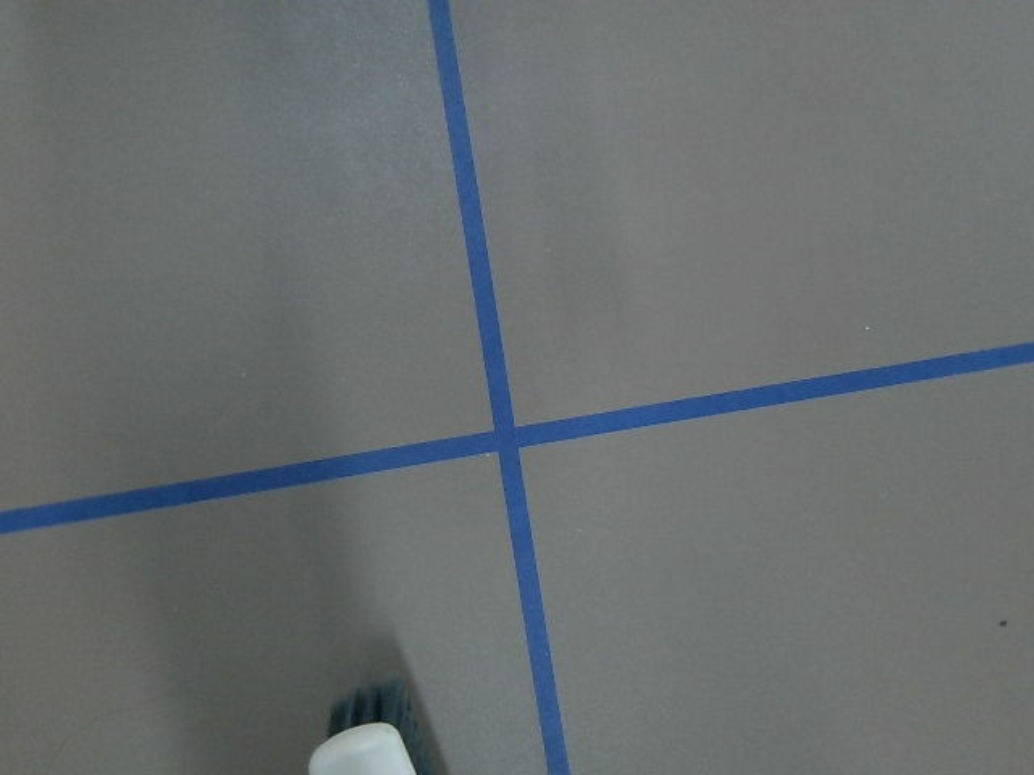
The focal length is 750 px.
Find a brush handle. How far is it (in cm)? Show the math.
Position in the image: (372, 749)
Opposite edges: (317, 748), (404, 748)
Size in pixels = 404 - 317 = 87 px
Real size ≈ 3.4 cm
Depth = focal length × real size / size in pixels = 750 × 3.4 / 87 = 29.3 cm
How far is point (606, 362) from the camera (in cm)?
35.7
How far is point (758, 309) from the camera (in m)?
0.364
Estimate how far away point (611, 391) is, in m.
0.357
